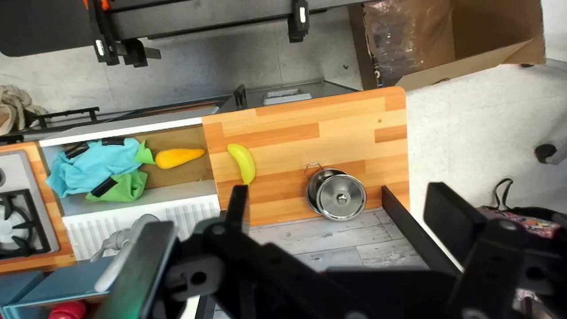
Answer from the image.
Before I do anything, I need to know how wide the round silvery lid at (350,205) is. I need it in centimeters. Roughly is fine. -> 9 cm
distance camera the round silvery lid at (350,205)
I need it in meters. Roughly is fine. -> About 0.63 m.
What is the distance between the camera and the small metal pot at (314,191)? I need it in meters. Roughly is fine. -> Around 0.65 m.
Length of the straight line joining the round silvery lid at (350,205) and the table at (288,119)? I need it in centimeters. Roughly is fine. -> It's about 20 cm.
